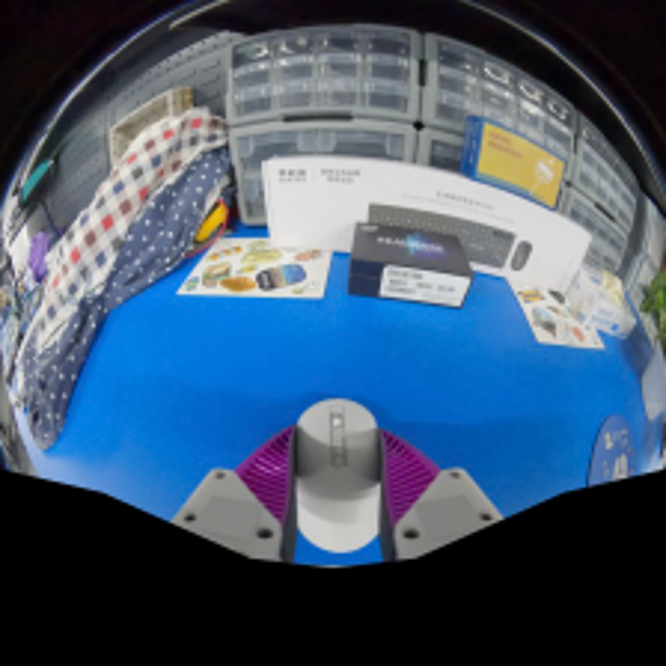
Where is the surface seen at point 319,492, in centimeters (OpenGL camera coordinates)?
(-0.7, -8.4, -11.7)

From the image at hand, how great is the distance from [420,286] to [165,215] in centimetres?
37.0

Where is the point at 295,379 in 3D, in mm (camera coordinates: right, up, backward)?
(-34, -43, -232)

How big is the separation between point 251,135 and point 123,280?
0.29 metres

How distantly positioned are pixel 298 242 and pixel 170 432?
299 millimetres

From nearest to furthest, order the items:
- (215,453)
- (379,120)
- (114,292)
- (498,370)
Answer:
(215,453), (498,370), (379,120), (114,292)

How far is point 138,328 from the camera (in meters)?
0.27

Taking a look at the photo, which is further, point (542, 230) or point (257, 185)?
point (257, 185)

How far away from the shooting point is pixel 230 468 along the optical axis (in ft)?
0.58

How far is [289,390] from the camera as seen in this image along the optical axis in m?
0.22

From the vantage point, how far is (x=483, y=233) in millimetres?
299

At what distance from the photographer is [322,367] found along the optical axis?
0.792 feet

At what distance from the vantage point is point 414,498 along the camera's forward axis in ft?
0.26

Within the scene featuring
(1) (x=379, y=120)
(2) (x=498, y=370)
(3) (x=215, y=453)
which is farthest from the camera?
(1) (x=379, y=120)

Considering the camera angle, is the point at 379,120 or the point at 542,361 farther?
the point at 379,120

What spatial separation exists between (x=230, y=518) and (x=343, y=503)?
0.241 feet

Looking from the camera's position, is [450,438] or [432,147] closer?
[450,438]

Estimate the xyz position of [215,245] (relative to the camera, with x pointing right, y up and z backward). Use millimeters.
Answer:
(-202, 149, -396)

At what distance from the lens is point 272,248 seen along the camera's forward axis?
1.239 feet

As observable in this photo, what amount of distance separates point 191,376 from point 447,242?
337mm

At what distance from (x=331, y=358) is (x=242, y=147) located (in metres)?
0.35

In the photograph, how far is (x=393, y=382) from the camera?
23.0 centimetres

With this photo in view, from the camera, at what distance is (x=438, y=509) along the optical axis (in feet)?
0.22
